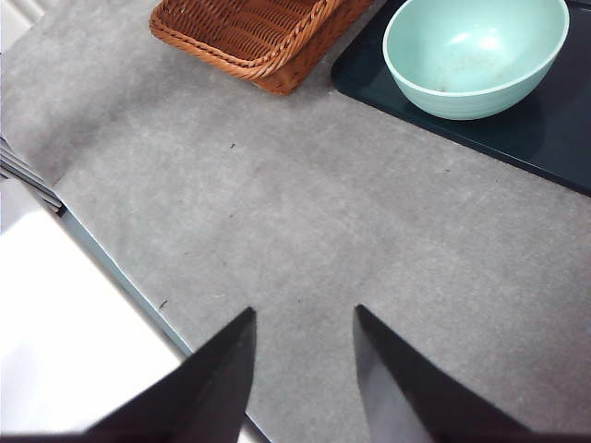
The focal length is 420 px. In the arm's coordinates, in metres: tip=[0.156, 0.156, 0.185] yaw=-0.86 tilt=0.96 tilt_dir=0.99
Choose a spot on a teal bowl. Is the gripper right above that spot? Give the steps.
Teal bowl: pixel (464, 59)
Spot straight below the gripper: (398, 399)
Error right in the picture ≈ 0.085 m
Error up in the picture ≈ 0.254 m
Picture right, in the arm's axes = (cos(yaw), sin(yaw)) = (cos(-0.86), sin(-0.86)) = (0.652, -0.758)
Picture up, in the arm's axes = (-sin(yaw), cos(yaw)) = (0.758, 0.652)
Move = error right * picture right + error up * picture up = 0.085 * (0.652, -0.758) + 0.254 * (0.758, 0.652) = (0.248, 0.101) m
Goal = tip + move = (0.156, 0.156) + (0.248, 0.101) = (0.404, 0.257) m
Distance to move = sqrt(0.248^2 + 0.101^2) = 0.268 m
Lined up (within 0.02 m)? 0.268 >= 0.02, so no
